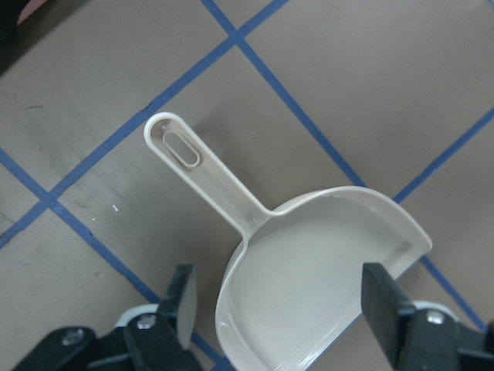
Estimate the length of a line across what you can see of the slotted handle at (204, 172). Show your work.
True size ≈ 14.9 cm
Edge pixels: (150, 118), (258, 225)
Size in the image = √((258 − 150)² + (225 − 118)²) = 152 px
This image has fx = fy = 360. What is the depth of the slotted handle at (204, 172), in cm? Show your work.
Depth = focal length × true size / size in the image = 360 × 14.9 / 152 = 35.3 cm
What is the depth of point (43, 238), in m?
0.344
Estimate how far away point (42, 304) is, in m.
0.350
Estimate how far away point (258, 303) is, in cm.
37.6
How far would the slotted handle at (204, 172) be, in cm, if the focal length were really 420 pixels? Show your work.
Depth = focal length × true size / size in the image = 420 × 14.9 / 152 = 41.2 cm
